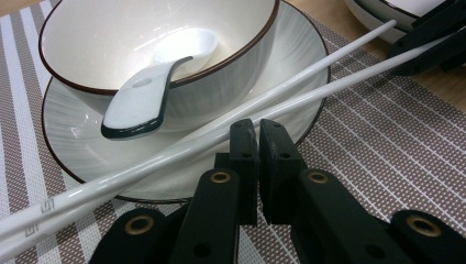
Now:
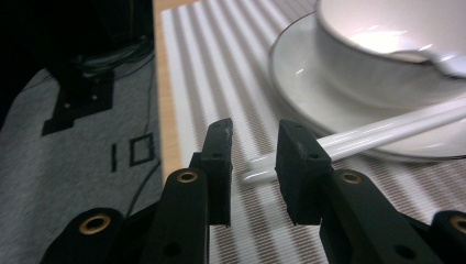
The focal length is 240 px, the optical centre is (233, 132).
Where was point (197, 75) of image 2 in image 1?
out of view
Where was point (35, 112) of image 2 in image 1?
out of view
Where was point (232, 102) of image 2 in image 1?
[29, 153]
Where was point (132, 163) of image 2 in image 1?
hidden
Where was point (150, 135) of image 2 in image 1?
hidden
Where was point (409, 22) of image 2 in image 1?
[205, 12]
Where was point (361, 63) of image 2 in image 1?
[84, 98]
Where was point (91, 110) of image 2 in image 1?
out of view
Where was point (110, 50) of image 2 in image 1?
out of view
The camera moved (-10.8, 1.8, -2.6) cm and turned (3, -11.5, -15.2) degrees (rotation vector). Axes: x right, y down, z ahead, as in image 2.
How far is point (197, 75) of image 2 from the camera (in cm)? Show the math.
Match in image 1: out of view, so can't triangulate
Estimated depth ≈ 25.1 cm
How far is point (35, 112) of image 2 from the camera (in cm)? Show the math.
Match in image 1: out of view, so can't triangulate
Estimated depth ≈ 126.2 cm
